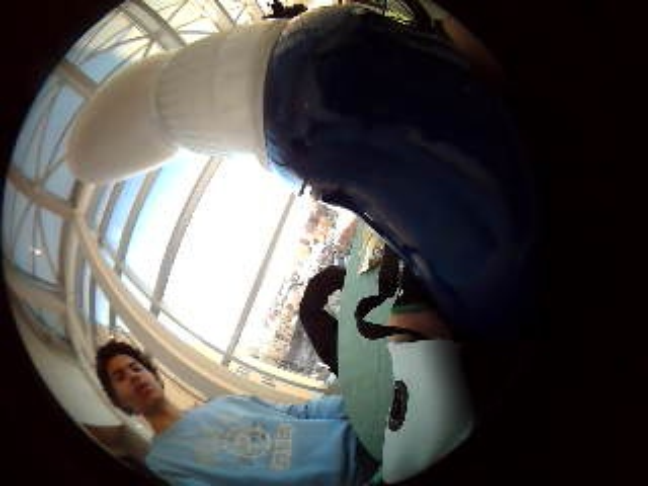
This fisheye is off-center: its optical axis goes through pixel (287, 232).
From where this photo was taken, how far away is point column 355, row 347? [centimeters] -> Depth: 30.2 centimeters.
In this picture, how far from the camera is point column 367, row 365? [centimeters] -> Approximately 22.4 centimeters.
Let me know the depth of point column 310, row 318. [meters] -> Roughly 0.797 meters from the viewpoint.
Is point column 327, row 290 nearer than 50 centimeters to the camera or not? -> No.
